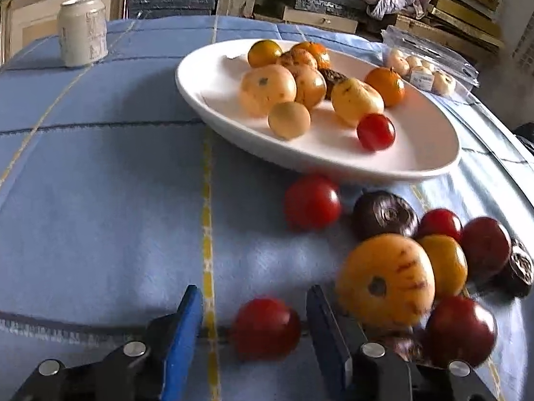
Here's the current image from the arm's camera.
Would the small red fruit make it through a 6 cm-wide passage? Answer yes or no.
yes
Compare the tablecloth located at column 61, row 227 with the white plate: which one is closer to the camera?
the tablecloth
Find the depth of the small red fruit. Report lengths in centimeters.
around 10.5 cm
